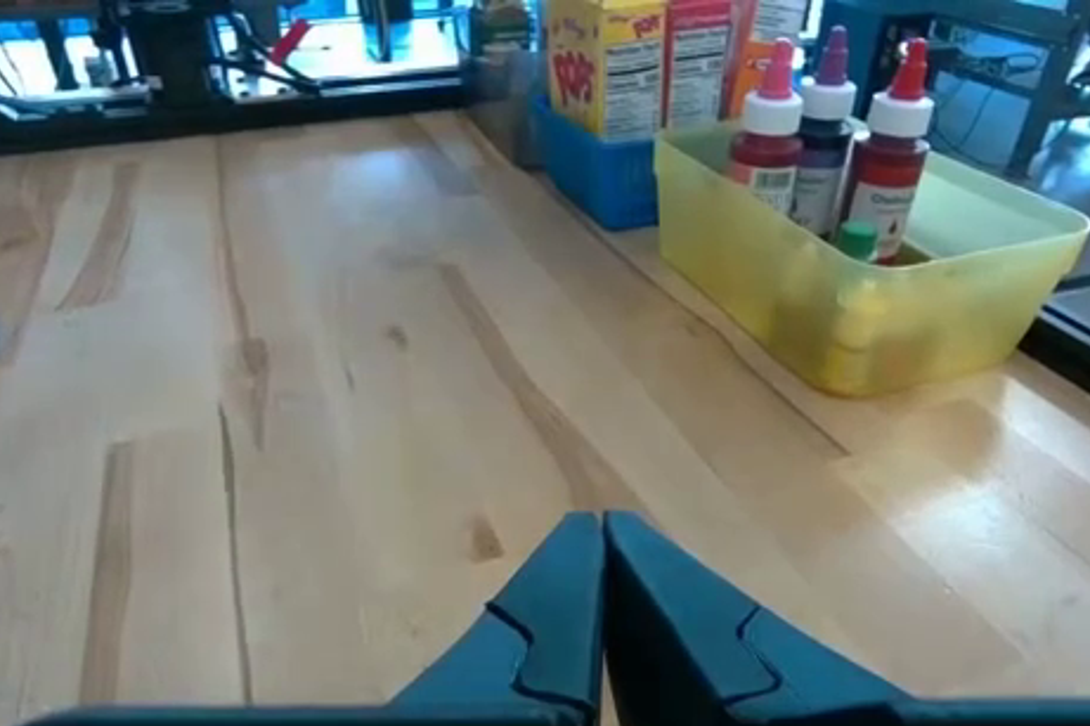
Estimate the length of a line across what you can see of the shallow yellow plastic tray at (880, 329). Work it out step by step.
Real size ~ 18.4 cm
Edges: (661, 243), (1046, 295)
Size in pixels = sqrt((1046 - 661)**2 + (295 - 243)**2) = 388 px
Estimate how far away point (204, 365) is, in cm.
35.5
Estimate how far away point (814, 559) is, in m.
0.261
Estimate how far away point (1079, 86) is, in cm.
276.6
